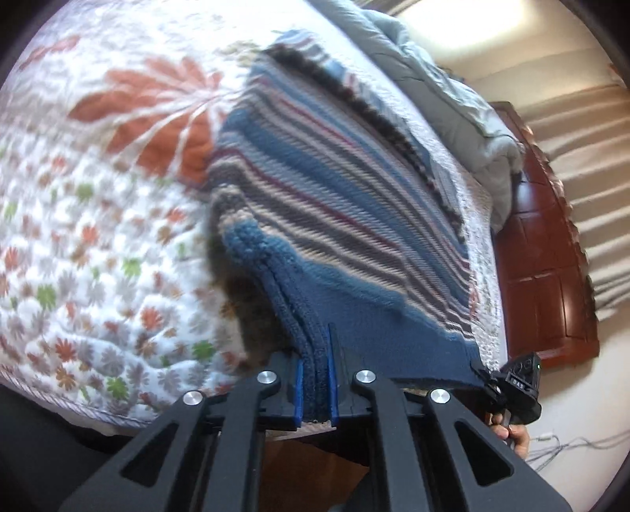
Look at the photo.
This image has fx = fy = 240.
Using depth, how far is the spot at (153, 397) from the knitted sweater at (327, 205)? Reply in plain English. About 7.8 inches, straight-line.
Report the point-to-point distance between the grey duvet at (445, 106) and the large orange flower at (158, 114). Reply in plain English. About 39.1 inches, straight-line.
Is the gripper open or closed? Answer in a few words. Nearly closed, pinching the fabric
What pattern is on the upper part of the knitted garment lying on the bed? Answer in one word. Stripes
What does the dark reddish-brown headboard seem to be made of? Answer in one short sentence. It seems to be made of polished wood.
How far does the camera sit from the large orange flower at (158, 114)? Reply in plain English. 5.0 inches, roughly.
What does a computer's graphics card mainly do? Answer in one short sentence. It produces the images that are shown on the screen.
